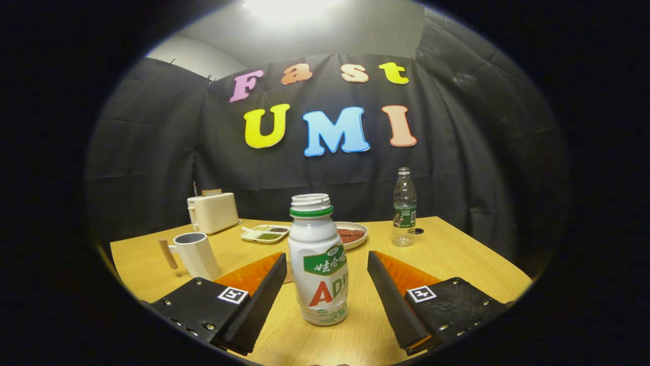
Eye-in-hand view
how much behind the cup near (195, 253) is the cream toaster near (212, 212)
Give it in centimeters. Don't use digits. thirty-seven centimetres
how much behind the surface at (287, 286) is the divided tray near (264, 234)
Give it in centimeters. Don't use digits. twenty-seven centimetres
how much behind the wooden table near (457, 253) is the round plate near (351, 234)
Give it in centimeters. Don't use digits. twenty-one centimetres
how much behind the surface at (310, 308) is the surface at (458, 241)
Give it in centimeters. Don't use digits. twenty-one centimetres
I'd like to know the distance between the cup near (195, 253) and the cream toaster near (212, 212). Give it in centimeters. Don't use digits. forty-five centimetres
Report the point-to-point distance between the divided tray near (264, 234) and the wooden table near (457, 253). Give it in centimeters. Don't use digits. fifty-eight centimetres
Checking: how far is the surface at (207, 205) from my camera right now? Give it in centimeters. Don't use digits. fifty-six centimetres
